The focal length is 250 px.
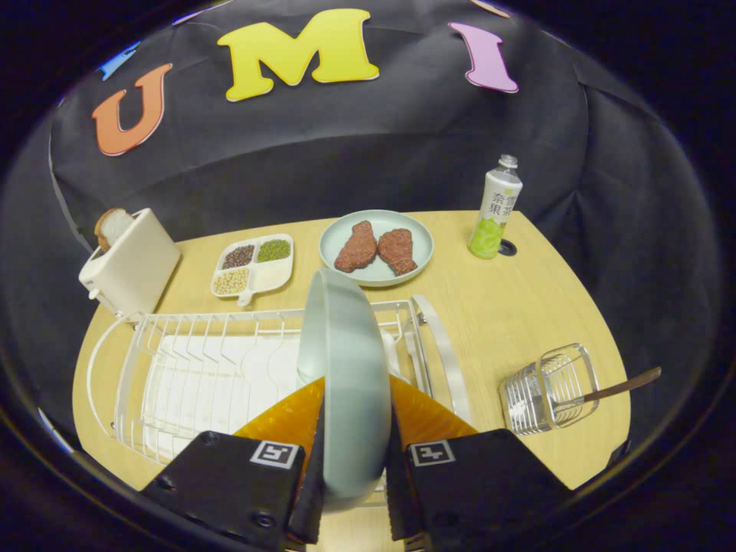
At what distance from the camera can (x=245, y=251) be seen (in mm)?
474

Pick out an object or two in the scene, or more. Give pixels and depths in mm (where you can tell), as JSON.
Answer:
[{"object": "small wire basket", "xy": [550, 392]}, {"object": "green-labelled bottle", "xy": [496, 209], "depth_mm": 342}, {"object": "spoon", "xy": [620, 387]}, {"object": "pale green plate", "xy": [346, 369]}, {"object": "bread slice", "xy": [116, 227]}, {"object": "wooden table", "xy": [511, 307], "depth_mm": 358}]

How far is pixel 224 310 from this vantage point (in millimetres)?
362

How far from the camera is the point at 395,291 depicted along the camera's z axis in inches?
15.28

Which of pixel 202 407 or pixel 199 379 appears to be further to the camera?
pixel 199 379

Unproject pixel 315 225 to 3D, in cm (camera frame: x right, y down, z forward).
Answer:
(-12.1, -13.7, 55.6)

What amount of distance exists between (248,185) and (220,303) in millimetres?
352

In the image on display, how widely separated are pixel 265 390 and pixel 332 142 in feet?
1.833

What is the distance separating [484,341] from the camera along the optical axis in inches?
12.40

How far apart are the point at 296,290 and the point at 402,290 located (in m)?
0.173

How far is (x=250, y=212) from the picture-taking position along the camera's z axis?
587mm

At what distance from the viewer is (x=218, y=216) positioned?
0.571 meters

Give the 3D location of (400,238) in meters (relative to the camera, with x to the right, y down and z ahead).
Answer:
(0.063, -0.082, 0.466)

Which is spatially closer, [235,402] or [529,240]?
[235,402]

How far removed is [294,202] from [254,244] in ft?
0.574

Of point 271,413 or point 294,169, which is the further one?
point 294,169

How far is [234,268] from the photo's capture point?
425mm

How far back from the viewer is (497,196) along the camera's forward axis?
1.062 ft
